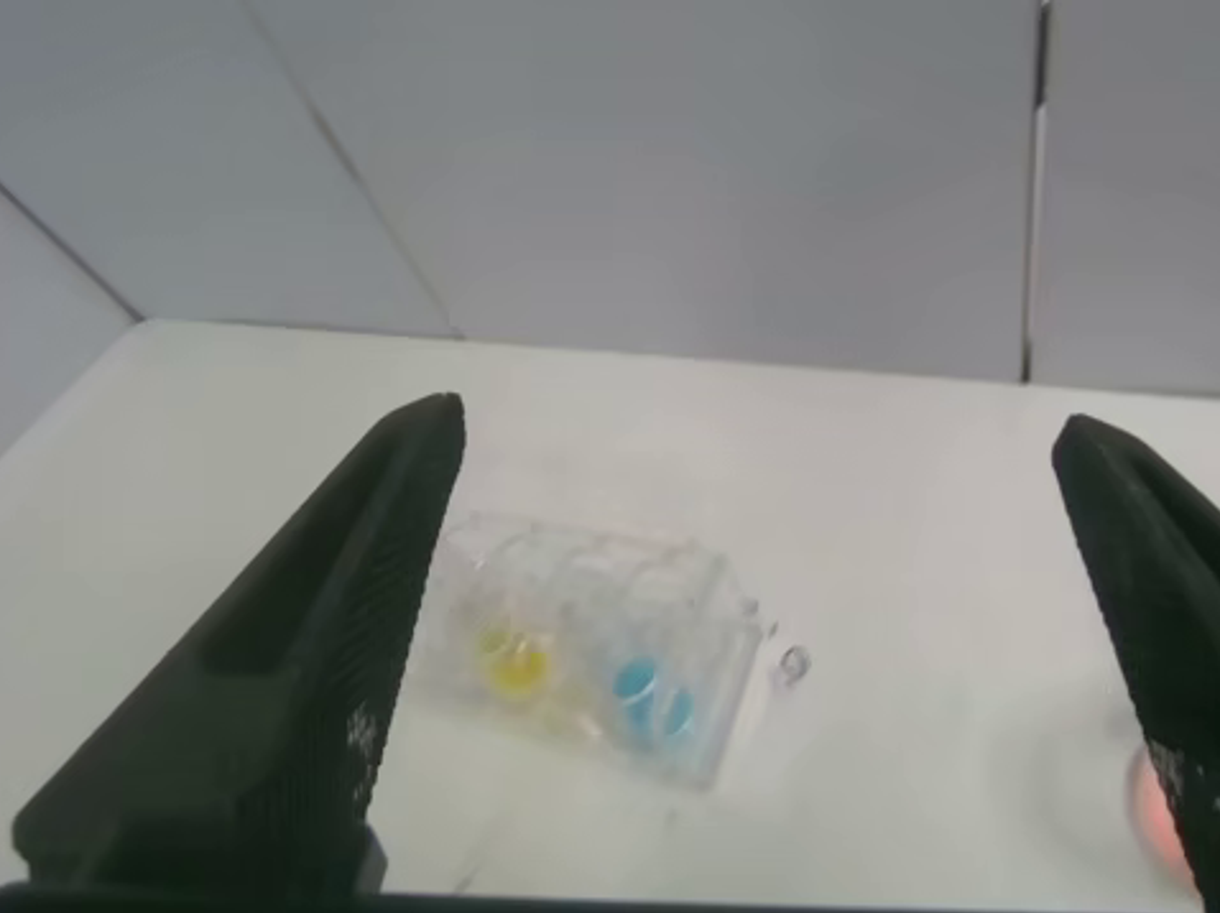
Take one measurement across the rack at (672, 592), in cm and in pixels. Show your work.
Actual size ~ 11.7 cm
Opposite edges: (552, 735), (624, 533)
Size in pixels = sqrt((624 - 552)**2 + (735 - 533)**2) = 214 px
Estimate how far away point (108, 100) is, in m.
0.547
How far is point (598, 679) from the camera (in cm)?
39.6
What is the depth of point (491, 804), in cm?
39.6
